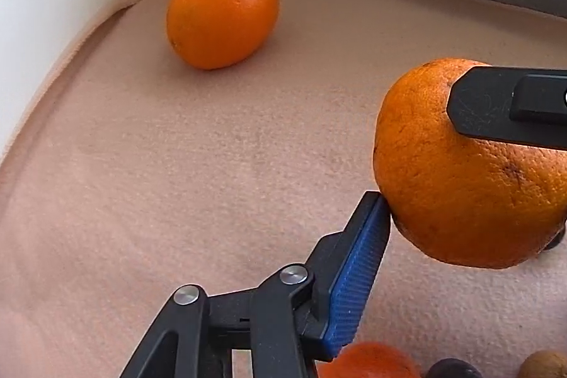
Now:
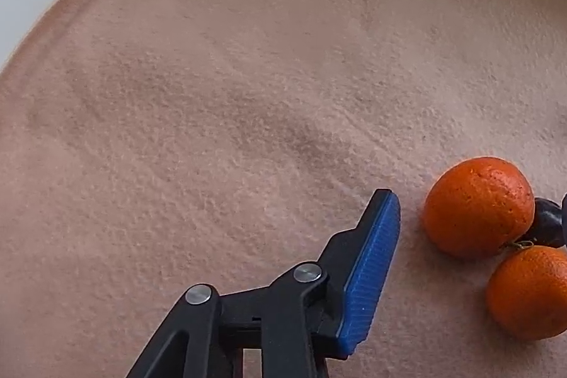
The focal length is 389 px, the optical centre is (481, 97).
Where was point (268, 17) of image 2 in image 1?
[161, 178]
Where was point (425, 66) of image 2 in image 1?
[320, 212]
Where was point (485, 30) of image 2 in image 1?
hidden
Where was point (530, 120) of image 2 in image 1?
hidden
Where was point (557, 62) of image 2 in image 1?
hidden
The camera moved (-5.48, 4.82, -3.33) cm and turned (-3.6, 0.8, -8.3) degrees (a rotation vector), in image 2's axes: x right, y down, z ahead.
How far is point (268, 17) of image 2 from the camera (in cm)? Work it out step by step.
In image 1: (161, 178)
Lens distortion: too large to triangulate
Depth by eye ≈ 17.1 cm
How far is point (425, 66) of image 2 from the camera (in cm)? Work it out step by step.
In image 1: (320, 212)
Lens distortion: too large to triangulate
Depth by eye ≈ 20.0 cm
